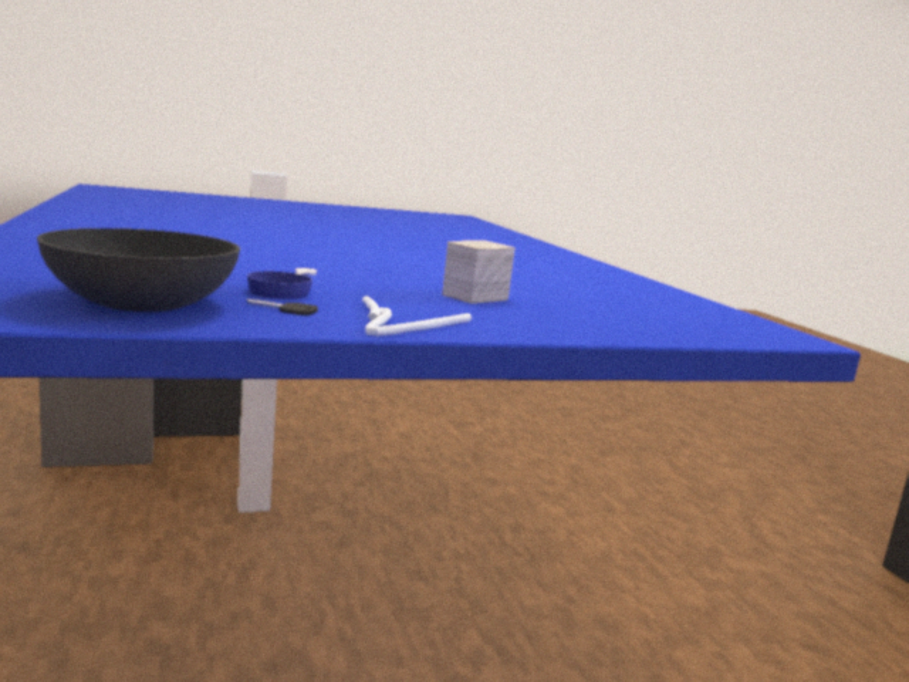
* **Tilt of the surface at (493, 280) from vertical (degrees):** 0
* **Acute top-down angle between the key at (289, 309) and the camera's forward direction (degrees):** 81
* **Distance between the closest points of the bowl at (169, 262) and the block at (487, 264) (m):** 0.211
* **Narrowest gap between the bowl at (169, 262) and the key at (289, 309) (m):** 0.025
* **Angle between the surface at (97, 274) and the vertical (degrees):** 24
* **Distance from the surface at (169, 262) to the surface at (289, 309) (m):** 0.108
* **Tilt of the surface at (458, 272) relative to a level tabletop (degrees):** 90
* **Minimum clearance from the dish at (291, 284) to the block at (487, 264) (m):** 0.134
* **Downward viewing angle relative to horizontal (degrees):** 14
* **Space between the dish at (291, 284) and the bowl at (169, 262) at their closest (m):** 0.032
